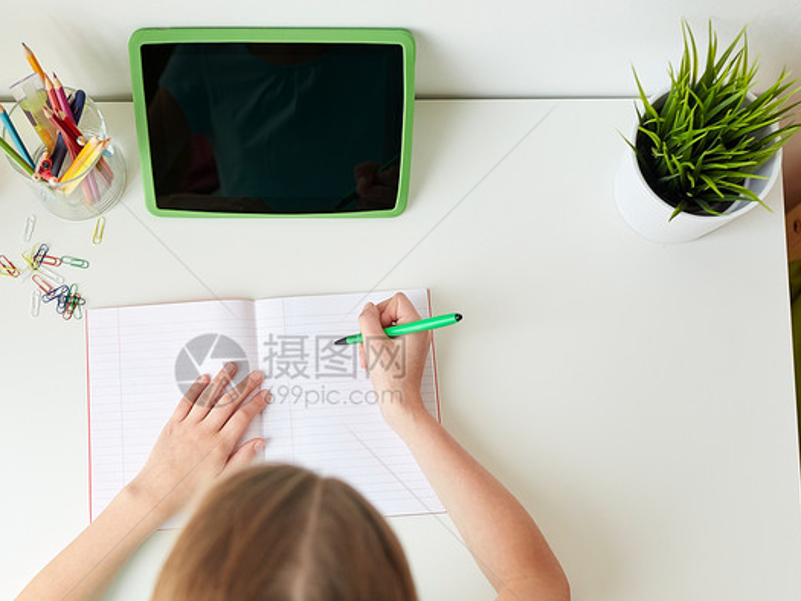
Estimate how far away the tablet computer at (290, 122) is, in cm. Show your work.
Edges: (134, 117), (412, 117)
Actual size ≈ 27.9 cm
Apparent size = 412 - 134 = 278 px
Focal length ≈ 810 px
Distance = focal length * actual size / apparent size = 810 * 27.9 / 278 = 81.3 cm
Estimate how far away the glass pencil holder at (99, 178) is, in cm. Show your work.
Edges: (6, 160), (125, 160)
Actual size ≈ 12.5 cm
Apparent size = 125 - 6 = 119 px
Distance = focal length * actual size / apparent size = 810 * 12.5 / 119 = 85.1 cm
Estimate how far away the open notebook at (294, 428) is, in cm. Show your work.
Edges: (88, 508), (437, 499)
Actual size ≈ 36.1 cm
Apparent size = sqrt((437 - 88)^2 + (508 - 499)^2) = 349 px
Distance = focal length * actual size / apparent size = 810 * 36.1 / 349 = 83.8 cm
